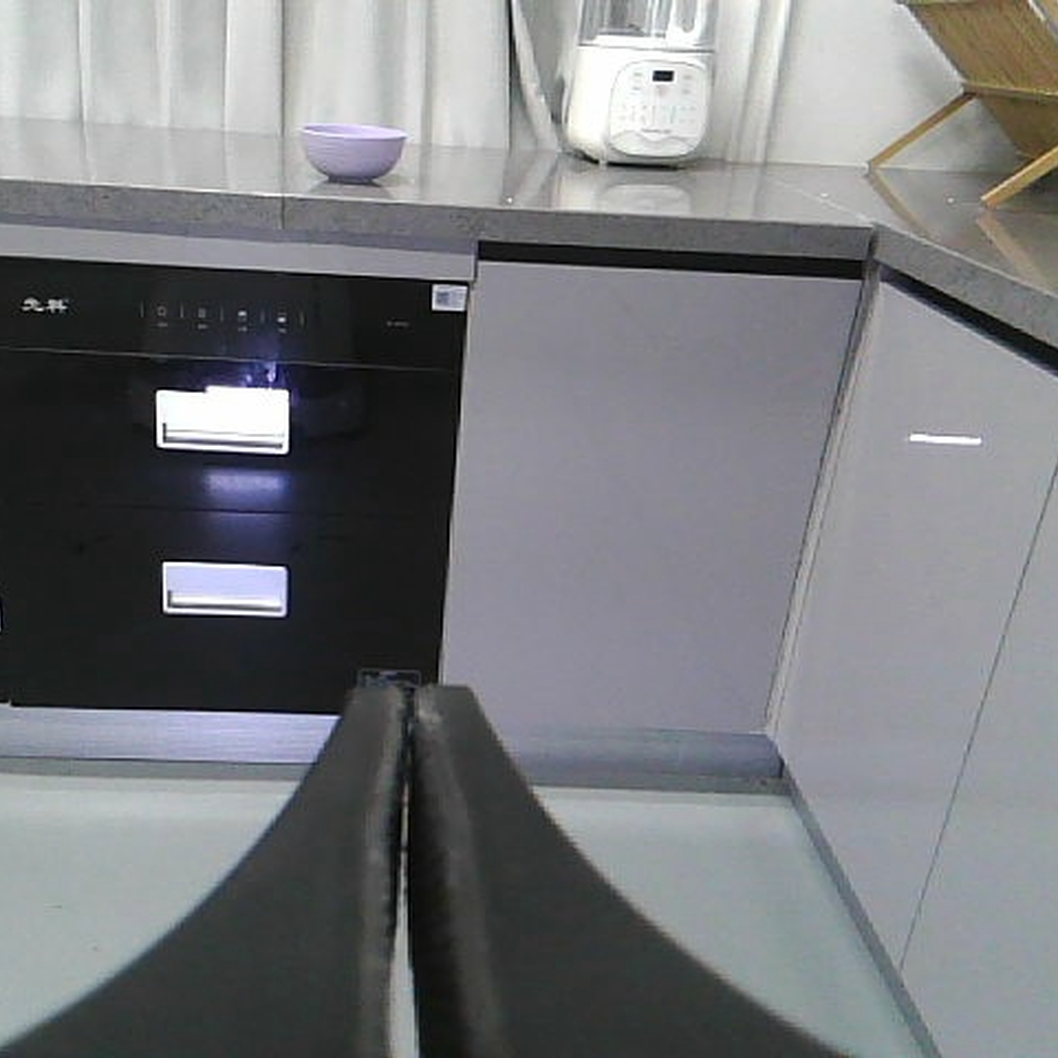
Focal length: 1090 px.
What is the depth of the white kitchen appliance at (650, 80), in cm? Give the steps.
True size ≈ 20.7 cm
Edges: (571, 77), (710, 84)
Size in pixels = √((710 − 571)² + (84 − 77)²) = 139 px
Depth = focal length × true size ÷ size in pixels = 1090 × 20.7 ÷ 139 = 162.3 cm
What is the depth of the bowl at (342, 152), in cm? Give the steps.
True size ≈ 11.3 cm
Edges: (305, 152), (400, 152)
Size in pixels = 400 − 305 = 95 px
Depth = focal length × true size ÷ size in pixels = 1090 × 11.3 ÷ 95 = 129.7 cm
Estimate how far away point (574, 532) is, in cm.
141.8
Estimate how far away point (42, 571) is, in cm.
142.8
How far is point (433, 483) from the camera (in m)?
1.390
